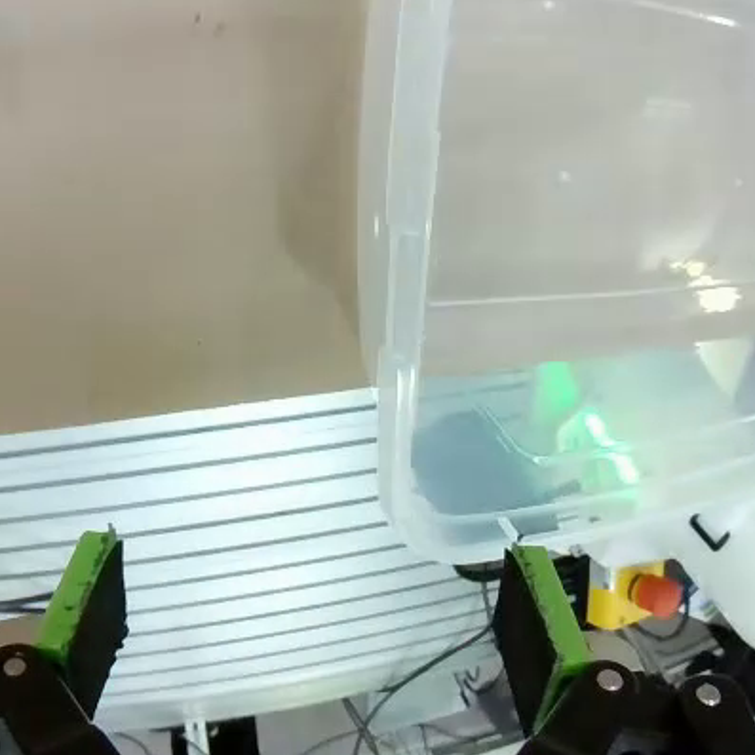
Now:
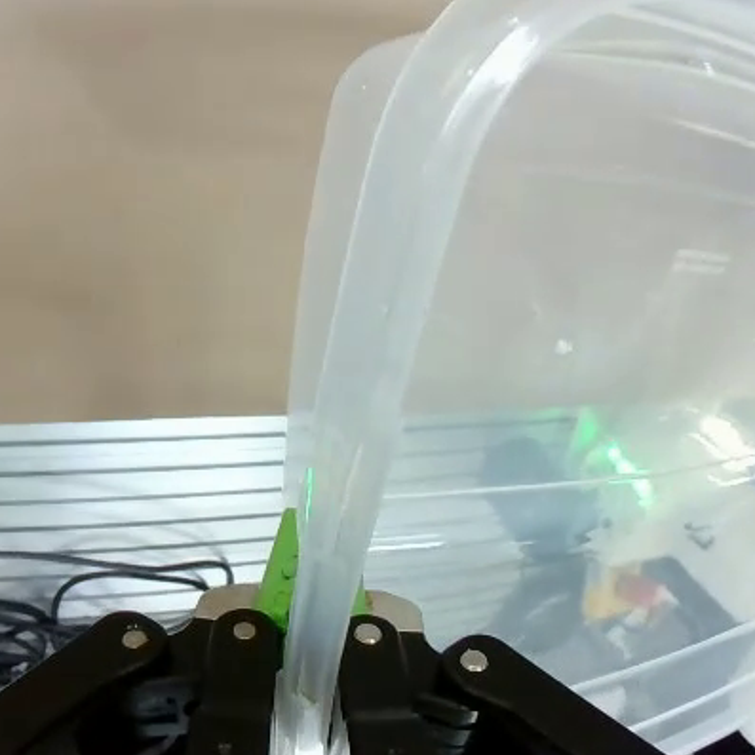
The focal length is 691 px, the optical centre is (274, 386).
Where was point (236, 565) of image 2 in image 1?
hidden
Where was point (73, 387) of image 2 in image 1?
out of view
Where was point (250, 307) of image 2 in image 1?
out of view
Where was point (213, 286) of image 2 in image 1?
out of view
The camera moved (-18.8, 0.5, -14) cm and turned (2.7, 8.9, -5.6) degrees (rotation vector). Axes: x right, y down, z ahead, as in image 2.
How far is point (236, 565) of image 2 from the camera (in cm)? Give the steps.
Same point in image 1: hidden, so can't triangulate
Depth ≈ 64.4 cm
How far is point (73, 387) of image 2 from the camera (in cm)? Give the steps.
Same point in image 1: out of view, so can't triangulate
Depth ≈ 34.4 cm
